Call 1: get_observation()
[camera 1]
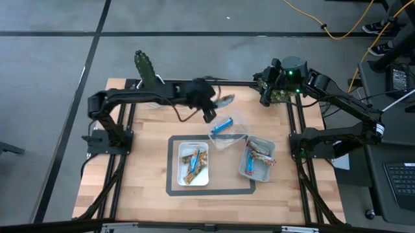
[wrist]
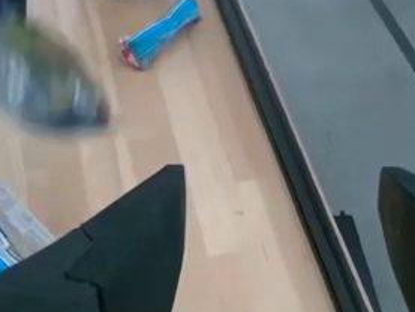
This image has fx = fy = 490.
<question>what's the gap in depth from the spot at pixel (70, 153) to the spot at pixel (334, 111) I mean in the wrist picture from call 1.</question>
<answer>1.23 m</answer>
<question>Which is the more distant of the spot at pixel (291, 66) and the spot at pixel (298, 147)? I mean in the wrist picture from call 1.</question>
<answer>The spot at pixel (291, 66)</answer>
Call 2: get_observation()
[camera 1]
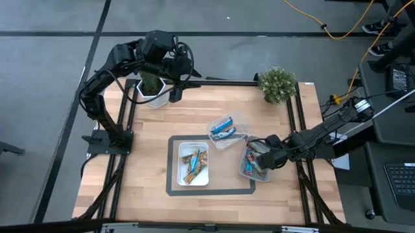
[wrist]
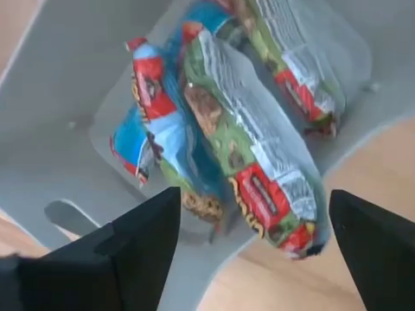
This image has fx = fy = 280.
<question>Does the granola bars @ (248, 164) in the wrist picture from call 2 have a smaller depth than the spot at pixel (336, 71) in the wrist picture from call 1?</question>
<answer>Yep</answer>
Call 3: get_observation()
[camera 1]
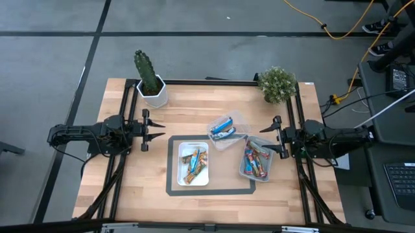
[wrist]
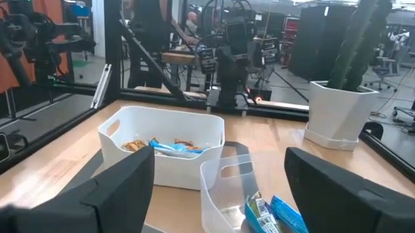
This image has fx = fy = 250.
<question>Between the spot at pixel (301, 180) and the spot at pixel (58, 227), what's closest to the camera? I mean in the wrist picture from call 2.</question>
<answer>The spot at pixel (301, 180)</answer>
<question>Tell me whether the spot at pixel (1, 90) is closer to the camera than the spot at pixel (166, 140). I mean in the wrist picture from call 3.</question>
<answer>Nope</answer>
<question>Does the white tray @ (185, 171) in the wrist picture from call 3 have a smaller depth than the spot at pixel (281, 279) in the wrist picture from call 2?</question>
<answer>Nope</answer>
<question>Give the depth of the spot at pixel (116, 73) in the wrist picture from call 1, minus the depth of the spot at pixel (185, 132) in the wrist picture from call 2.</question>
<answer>0.37 m</answer>
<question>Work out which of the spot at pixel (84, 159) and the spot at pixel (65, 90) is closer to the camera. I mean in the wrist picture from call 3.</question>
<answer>The spot at pixel (84, 159)</answer>
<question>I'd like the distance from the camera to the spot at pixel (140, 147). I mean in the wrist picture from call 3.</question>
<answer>0.45 m</answer>
